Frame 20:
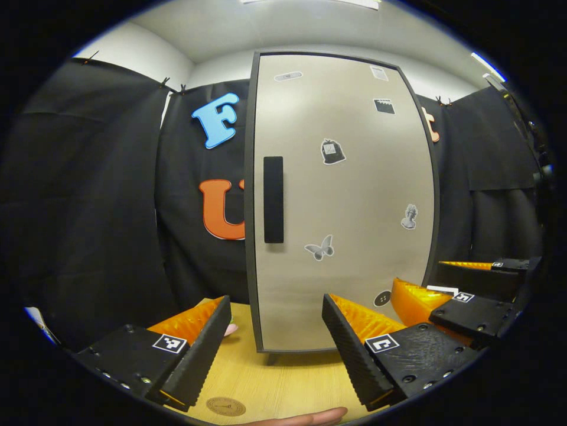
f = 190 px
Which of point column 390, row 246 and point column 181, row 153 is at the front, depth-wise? Closer: point column 390, row 246
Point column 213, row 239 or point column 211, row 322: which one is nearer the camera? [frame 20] That would be point column 211, row 322.
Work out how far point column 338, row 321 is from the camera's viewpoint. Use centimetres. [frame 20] The camera is 10.1 cm from point column 338, row 321.
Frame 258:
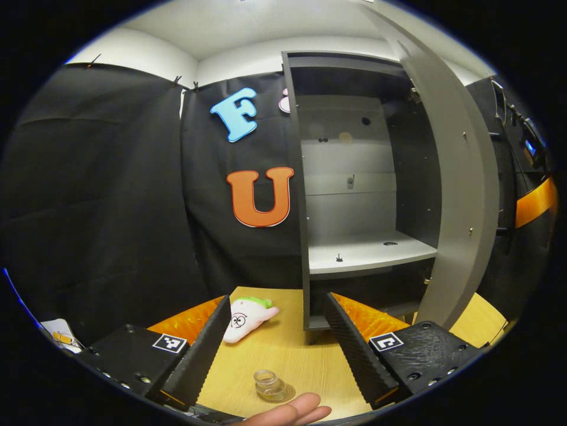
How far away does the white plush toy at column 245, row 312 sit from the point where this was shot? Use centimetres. 50.5 cm, roughly.
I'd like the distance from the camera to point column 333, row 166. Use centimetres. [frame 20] The camera is 28.1 cm from point column 333, row 166.
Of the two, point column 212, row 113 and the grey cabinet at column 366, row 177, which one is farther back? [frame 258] Looks like point column 212, row 113.
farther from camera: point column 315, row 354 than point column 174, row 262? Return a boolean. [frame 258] false
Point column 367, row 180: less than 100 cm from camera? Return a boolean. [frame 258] true
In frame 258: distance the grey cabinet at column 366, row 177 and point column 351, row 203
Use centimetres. My estimate is 11.1 cm.
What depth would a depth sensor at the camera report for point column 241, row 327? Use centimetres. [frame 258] The depth is 46.0 cm.
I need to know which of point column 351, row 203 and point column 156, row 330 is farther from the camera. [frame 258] The more distant is point column 351, row 203.
